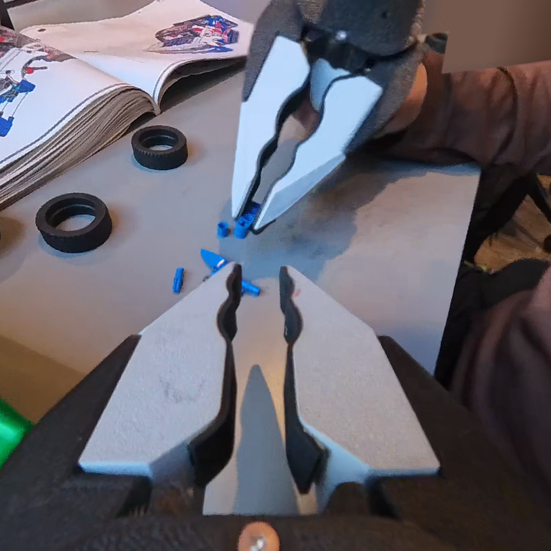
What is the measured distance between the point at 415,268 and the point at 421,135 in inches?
5.11

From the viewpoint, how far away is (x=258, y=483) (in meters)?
0.149

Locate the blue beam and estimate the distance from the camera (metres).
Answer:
(250, 215), 0.208 metres

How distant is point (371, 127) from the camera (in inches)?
7.83

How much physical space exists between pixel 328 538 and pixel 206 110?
1.201 ft

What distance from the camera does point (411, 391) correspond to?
0.257ft

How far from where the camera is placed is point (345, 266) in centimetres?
24.1

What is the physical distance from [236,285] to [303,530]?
0.083 metres

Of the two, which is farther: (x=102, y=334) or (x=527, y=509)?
(x=102, y=334)

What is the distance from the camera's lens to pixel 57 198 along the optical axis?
0.744ft

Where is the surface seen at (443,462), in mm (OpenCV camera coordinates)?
(31, 35, 63)

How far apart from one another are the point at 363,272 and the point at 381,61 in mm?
120

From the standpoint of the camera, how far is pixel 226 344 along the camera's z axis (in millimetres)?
92

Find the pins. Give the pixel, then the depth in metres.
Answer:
(178, 280), 0.209 metres

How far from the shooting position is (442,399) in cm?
7.6

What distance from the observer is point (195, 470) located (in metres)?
0.067

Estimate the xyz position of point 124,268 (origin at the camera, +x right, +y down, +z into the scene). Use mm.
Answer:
(-95, -3, 216)
